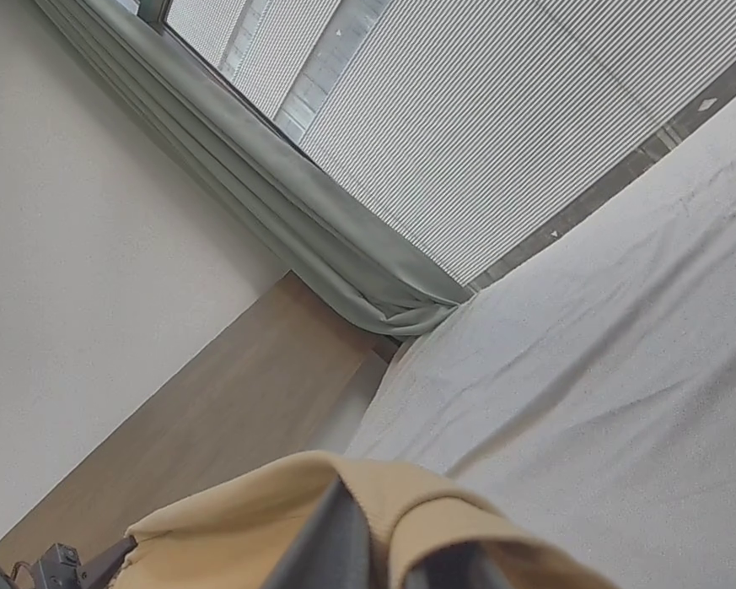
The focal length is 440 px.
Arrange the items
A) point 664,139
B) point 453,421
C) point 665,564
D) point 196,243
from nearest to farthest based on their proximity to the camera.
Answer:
point 665,564 → point 453,421 → point 664,139 → point 196,243

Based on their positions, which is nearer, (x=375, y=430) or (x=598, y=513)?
(x=598, y=513)

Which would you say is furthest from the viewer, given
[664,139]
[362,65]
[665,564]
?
[362,65]

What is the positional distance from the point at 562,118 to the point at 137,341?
4.367ft

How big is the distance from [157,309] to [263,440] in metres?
0.49

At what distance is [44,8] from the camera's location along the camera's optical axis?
1405 millimetres

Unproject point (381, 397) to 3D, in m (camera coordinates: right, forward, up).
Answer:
(0.040, 1.308, -0.308)

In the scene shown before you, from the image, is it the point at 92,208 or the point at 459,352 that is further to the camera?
the point at 92,208

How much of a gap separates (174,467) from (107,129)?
4.138ft

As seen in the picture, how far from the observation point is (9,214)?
43.92 inches

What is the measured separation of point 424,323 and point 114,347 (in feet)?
3.05

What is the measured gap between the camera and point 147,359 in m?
1.16

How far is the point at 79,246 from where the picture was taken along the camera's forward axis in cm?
120.1

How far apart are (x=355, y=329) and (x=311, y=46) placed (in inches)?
37.39

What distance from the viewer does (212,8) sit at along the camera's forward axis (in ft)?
4.30

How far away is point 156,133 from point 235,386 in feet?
3.33

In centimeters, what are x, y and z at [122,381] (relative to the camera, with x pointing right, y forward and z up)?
(-65.6, 108.6, -24.5)

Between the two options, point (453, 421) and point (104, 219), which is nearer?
point (453, 421)

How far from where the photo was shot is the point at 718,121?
2.337ft

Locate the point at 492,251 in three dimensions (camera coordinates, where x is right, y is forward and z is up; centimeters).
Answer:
(39.8, 135.5, 13.2)

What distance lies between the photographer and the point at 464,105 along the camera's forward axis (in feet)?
3.75

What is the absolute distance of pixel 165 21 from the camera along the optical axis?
145.1 cm

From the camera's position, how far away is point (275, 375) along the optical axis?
1296 mm
